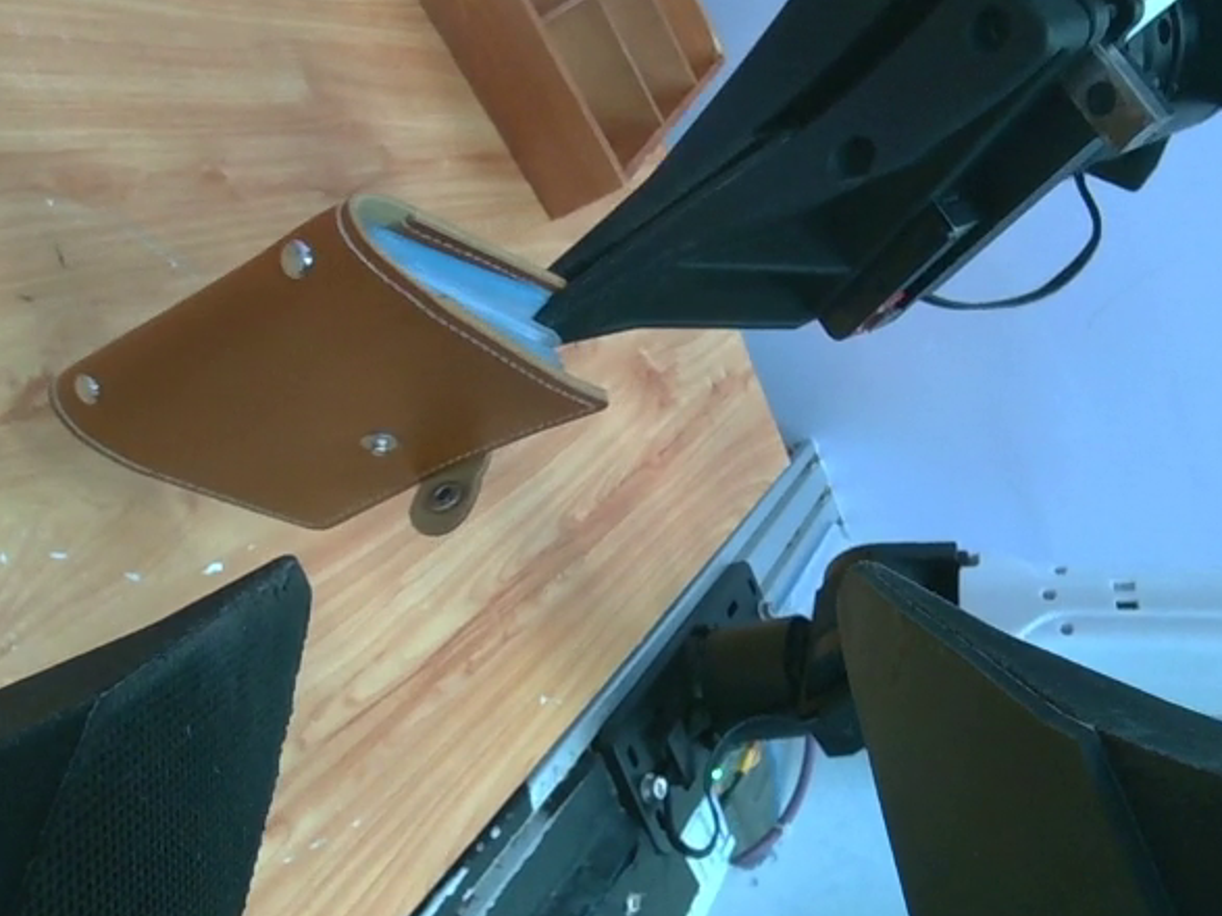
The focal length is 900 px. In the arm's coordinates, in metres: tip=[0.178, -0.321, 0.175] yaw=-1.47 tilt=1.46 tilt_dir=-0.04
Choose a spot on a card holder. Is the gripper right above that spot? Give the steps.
Card holder: at (323, 388)
Going straight down, the gripper lands at: (87, 716)
Error right in the image ≈ -0.016 m (measured in the arm's xy plane; from this camera angle, the point appears right of the landing spot)
Error up in the image ≈ 0.055 m
Image right, in the arm's axes = (cos(yaw), sin(yaw)) = (cos(-1.47), sin(-1.47)) = (0.101, -0.995)
Image up, in the arm's axes = (-sin(yaw), cos(yaw)) = (0.995, 0.101)
Move = error right * image right + error up * image up = -0.016 * (0.101, -0.995) + 0.055 * (0.995, 0.101) = (0.053, 0.021) m
Goal = tip + move = (0.178, -0.321) + (0.053, 0.021) = (0.231, -0.300) m
Length of the move = sqrt(0.053^2 + 0.021^2) = 0.057 m
Lined up (within 0.02 m)? 0.057 >= 0.02, so no
